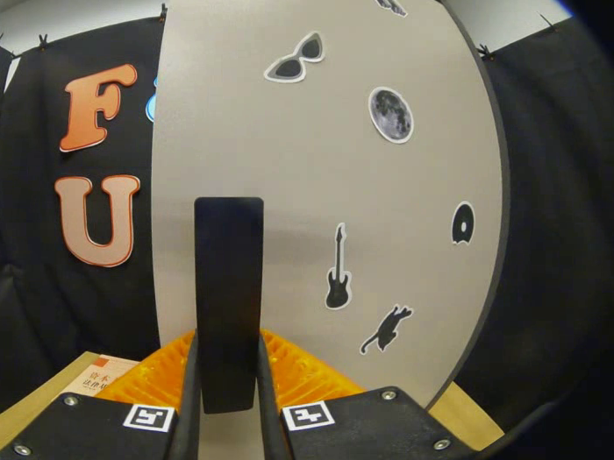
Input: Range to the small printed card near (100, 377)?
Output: about 435 mm
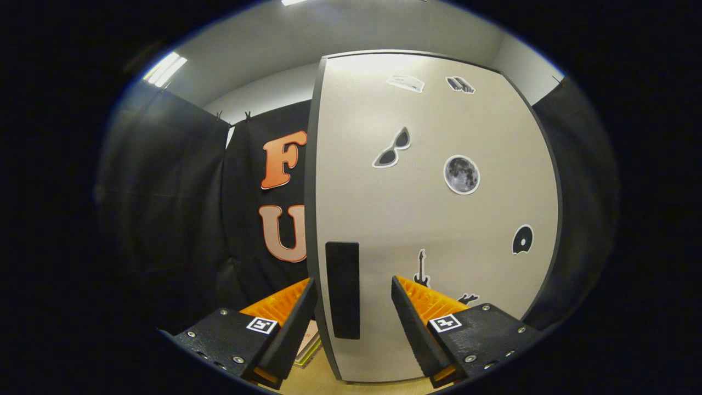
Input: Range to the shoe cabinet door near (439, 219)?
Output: about 168 mm
